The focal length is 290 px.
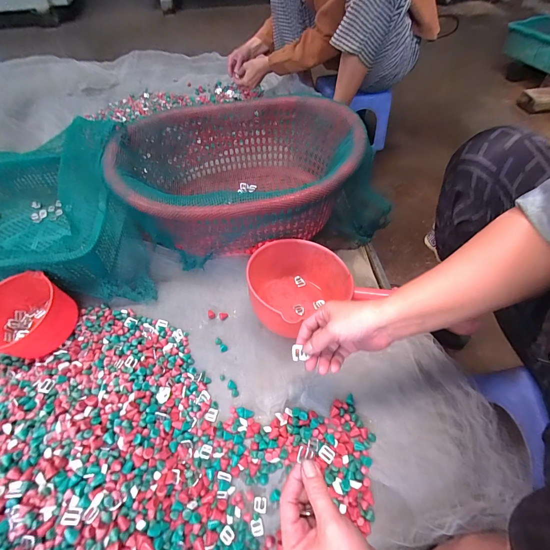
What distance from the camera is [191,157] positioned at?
0.796m

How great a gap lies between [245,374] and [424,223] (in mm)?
763

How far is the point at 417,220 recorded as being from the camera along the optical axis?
939 millimetres

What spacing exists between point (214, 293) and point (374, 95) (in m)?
0.917

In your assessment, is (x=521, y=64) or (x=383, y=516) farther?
(x=521, y=64)

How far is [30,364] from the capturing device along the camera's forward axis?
1.682ft

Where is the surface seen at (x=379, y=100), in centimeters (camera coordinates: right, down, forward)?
(37.6, -62.8, 103.9)

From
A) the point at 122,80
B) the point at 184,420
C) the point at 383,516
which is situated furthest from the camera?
the point at 122,80

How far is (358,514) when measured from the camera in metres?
0.401

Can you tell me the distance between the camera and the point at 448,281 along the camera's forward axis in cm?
30.2

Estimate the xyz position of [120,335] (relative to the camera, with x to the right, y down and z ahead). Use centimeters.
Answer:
(-29.7, 11.6, 55.4)

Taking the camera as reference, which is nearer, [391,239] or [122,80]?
[391,239]

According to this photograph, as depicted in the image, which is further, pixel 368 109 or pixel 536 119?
pixel 536 119

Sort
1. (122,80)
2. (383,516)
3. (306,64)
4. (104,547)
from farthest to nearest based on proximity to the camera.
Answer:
1. (122,80)
2. (306,64)
3. (383,516)
4. (104,547)

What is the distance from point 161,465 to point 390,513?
0.333 metres

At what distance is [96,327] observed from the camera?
56.5 centimetres

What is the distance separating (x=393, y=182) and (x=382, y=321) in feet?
3.027

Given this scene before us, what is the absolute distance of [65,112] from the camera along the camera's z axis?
106.3cm

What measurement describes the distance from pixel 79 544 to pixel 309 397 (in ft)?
1.142

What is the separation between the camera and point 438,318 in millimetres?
310

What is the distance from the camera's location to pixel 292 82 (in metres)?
1.028

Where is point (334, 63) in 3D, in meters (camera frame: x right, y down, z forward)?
(0.183, -0.650, 0.886)

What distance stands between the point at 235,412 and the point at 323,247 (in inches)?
13.30
